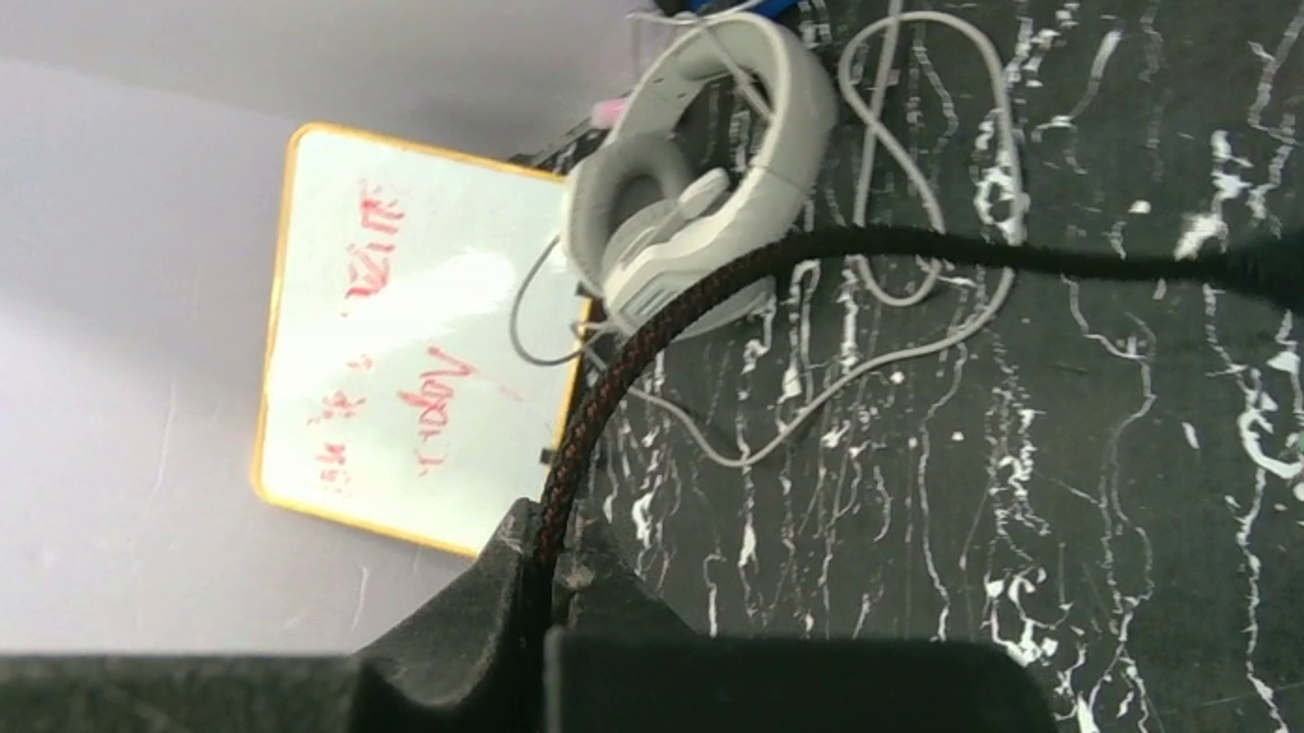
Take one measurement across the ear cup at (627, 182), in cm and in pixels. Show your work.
Real size ~ 10.8 cm
Opposite edges: (567, 254), (666, 137)
Size in pixels = sqrt((666 - 567)**2 + (254 - 137)**2) = 153 px
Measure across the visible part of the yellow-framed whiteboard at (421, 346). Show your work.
Real size ~ 34.7 cm
Opposite edges: (400, 537), (444, 151)
Size in pixels = sqrt((444 - 400)**2 + (537 - 151)**2) = 388 px
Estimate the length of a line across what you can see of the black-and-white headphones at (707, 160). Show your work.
Real size ~ 20.0 cm
Opposite edges: (584, 284), (813, 55)
Size in pixels = sqrt((813 - 584)**2 + (284 - 55)**2) = 324 px
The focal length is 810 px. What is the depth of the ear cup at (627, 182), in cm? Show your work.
Depth = focal length * real size / size in pixels = 810 * 10.8 / 153 = 57.2 cm
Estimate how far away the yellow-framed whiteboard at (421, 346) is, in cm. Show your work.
Depth = focal length * real size / size in pixels = 810 * 34.7 / 388 = 72.4 cm
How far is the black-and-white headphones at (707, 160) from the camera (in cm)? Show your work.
Depth = focal length * real size / size in pixels = 810 * 20.0 / 324 = 50.0 cm
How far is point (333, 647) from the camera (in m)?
0.797
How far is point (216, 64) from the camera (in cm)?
69.7
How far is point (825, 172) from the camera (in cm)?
48.5
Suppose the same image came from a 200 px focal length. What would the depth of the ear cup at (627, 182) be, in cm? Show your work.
Depth = focal length * real size / size in pixels = 200 * 10.8 / 153 = 14.1 cm
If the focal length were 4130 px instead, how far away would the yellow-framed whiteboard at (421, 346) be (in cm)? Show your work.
Depth = focal length * real size / size in pixels = 4130 * 34.7 / 388 = 369.4 cm
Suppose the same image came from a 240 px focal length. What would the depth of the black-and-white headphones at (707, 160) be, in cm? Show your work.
Depth = focal length * real size / size in pixels = 240 * 20.0 / 324 = 14.8 cm
